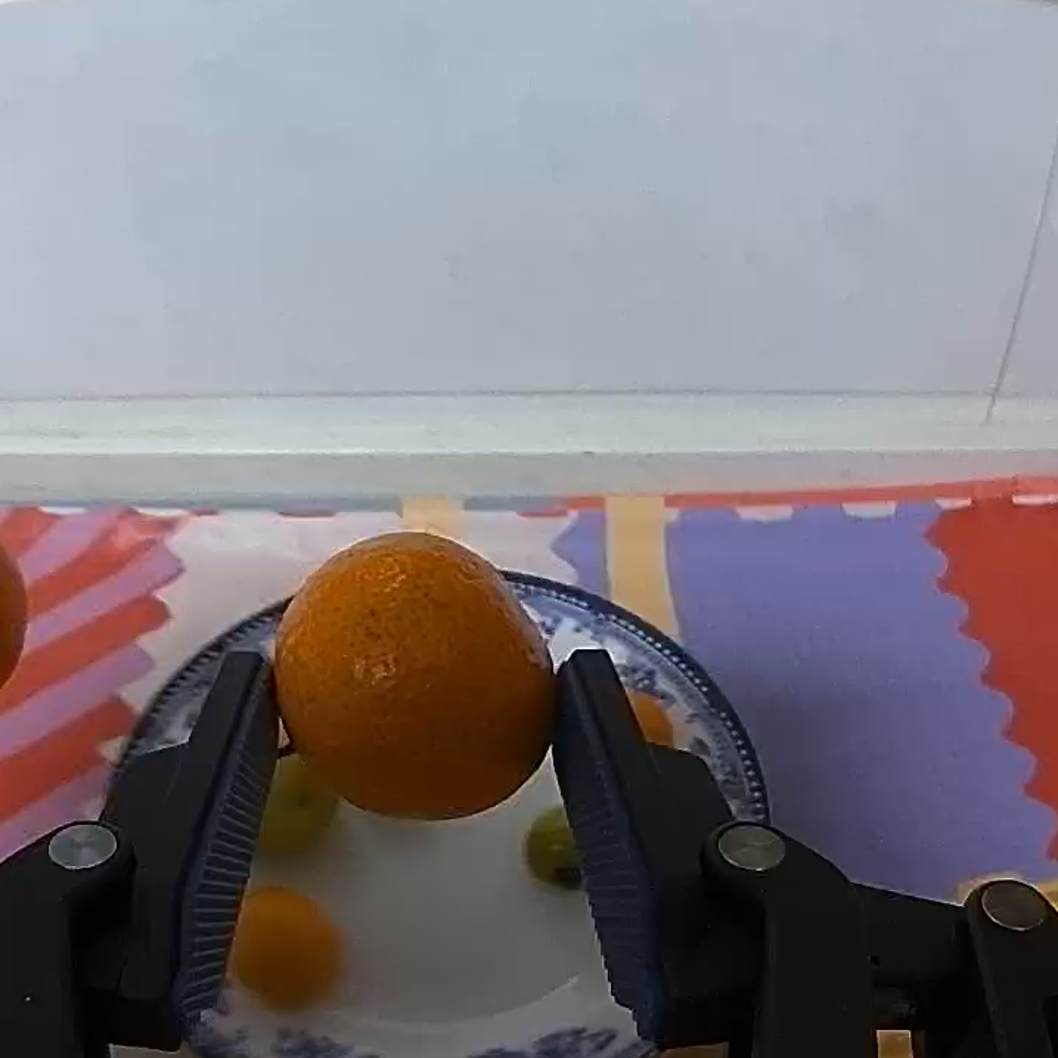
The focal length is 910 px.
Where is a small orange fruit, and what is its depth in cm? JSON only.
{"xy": [413, 669], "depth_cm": 10.8}
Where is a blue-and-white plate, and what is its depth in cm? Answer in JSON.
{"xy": [471, 1010], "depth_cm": 22.2}
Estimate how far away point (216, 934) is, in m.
0.079
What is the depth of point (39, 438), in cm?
40.2
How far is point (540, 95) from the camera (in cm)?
30.5
